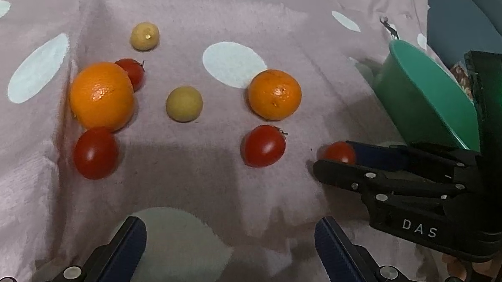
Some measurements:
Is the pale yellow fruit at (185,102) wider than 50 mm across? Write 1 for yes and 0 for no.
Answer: 0
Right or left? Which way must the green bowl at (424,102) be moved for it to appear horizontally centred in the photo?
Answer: left
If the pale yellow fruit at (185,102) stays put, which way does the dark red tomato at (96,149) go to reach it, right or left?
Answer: right
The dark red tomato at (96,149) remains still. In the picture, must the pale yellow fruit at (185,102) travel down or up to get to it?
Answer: down
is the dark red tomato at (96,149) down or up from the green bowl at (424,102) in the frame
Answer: down
